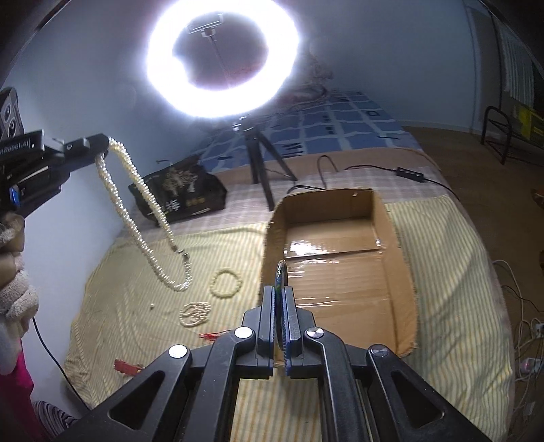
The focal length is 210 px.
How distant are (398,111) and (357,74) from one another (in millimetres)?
444

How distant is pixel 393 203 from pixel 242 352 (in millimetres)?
395

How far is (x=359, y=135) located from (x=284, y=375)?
2.371 feet

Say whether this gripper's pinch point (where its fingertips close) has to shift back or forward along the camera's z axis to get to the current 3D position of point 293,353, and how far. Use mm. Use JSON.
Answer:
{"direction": "back", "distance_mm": 62}

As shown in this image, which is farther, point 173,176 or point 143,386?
point 173,176

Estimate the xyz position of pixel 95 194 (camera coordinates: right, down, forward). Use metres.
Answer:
(-0.583, -0.135, 0.491)

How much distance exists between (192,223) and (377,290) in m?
0.43

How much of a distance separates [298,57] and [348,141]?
60.8cm

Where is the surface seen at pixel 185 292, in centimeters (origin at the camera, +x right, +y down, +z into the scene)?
(-16.2, 10.5, 35.1)

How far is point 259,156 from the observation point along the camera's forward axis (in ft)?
1.33

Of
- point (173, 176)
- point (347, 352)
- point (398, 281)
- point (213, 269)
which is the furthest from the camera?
point (173, 176)

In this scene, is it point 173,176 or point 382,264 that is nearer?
point 382,264

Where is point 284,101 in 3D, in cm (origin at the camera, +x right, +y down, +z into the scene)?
(6.0, -72.0, 95.2)

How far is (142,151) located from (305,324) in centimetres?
90.5

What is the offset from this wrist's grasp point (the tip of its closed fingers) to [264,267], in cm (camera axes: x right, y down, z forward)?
(-1.3, 0.5, 14.0)

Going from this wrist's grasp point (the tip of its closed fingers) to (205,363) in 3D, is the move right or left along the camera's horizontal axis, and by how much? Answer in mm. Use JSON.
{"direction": "left", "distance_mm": 24}

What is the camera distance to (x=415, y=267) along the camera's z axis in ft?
0.86

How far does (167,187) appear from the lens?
0.45 meters

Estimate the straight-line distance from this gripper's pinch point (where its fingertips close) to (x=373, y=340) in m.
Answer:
0.18

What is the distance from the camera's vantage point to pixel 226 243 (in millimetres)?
403

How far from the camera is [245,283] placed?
33.4cm

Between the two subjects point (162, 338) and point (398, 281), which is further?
point (162, 338)

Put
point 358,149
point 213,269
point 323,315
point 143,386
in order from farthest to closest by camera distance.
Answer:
point 358,149
point 213,269
point 323,315
point 143,386

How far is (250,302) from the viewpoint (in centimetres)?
30.6

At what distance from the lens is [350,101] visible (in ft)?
3.18

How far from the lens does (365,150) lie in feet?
1.70

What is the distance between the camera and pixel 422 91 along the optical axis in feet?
3.38
